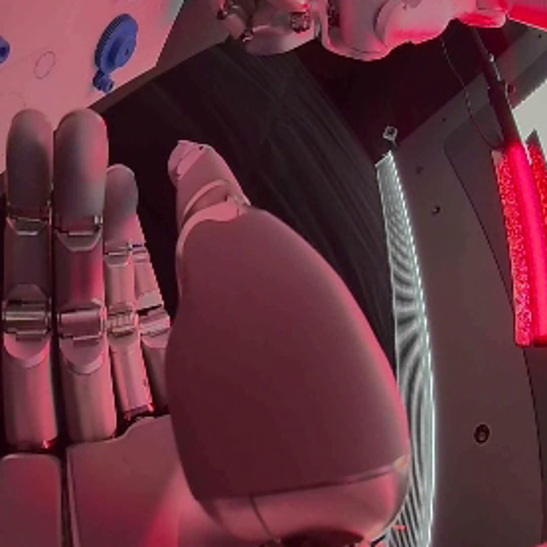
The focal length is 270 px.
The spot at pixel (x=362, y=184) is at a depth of 262 cm.
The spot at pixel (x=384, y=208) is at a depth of 302 cm.
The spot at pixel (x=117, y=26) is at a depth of 20 cm.
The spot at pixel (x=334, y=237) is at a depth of 166 cm.
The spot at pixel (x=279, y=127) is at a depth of 153 cm.
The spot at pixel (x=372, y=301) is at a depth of 191 cm.
